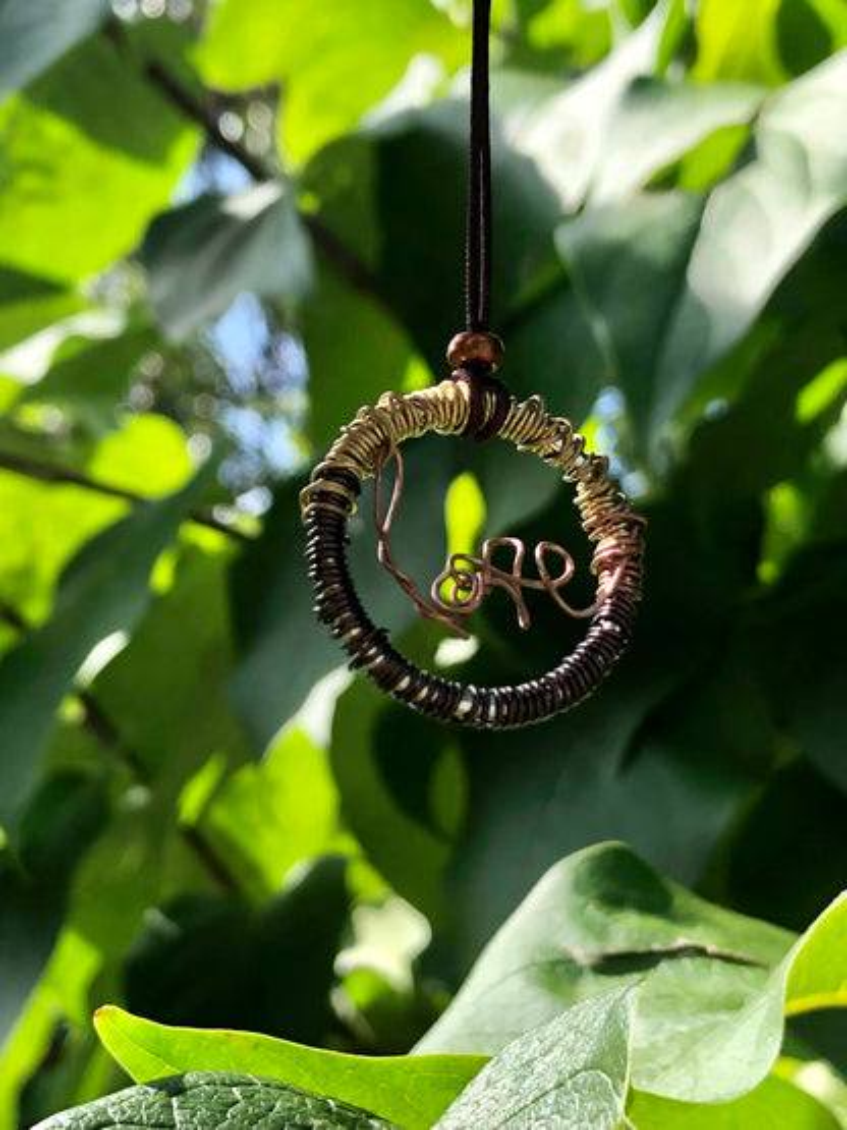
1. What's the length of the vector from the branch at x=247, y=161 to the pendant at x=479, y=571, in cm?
Somewhere around 21 cm.
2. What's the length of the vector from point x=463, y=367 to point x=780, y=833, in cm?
Somewhere around 14 cm.
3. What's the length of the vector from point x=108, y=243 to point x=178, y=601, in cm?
Somewhere around 11 cm.
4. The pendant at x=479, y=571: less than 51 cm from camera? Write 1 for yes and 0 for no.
1
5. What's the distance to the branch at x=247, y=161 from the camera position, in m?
Its depth is about 0.47 m.
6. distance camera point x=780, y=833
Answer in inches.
15 in.
